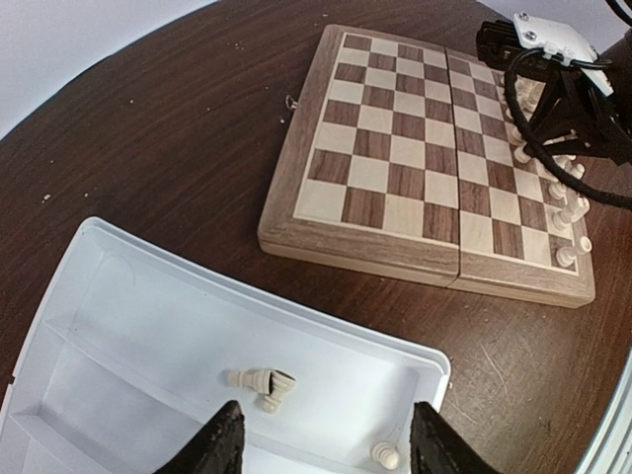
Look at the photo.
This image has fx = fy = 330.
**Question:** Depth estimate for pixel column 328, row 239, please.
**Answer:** Its depth is about 22.4 cm.

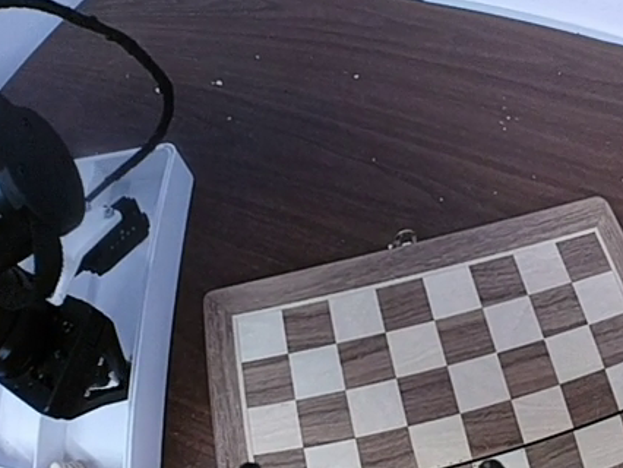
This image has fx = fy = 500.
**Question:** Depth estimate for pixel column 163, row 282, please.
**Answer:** Its depth is about 34.9 cm.

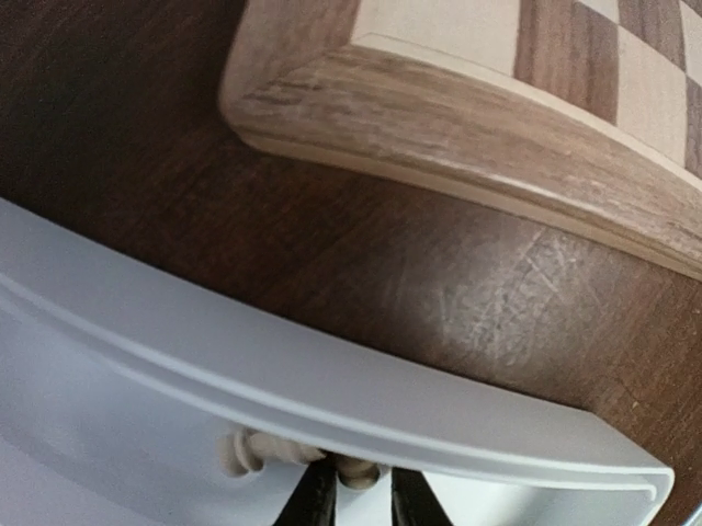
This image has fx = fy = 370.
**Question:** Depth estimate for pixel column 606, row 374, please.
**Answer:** Its depth is about 10.7 cm.

